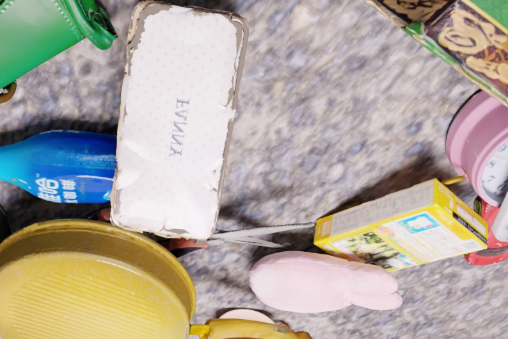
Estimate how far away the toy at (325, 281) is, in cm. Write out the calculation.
Endpoints: (249, 281), (396, 281)
Actual size ≈ 15.7 cm
Size in pixels = 396 - 249 = 147 px
Focal length ≈ 590 px
Distance from the camera = focal length * actual size / size in pixels = 590 * 15.7 / 147 = 63.0 cm
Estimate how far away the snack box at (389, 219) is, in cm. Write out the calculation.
Endpoints: (316, 246), (473, 209)
Actual size ≈ 15.7 cm
Size in pixels = sqrt((473 - 316)^2 + (246 - 209)^2) = 161 px
Distance from the camera = focal length * actual size / size in pixels = 590 * 15.7 / 161 = 57.5 cm
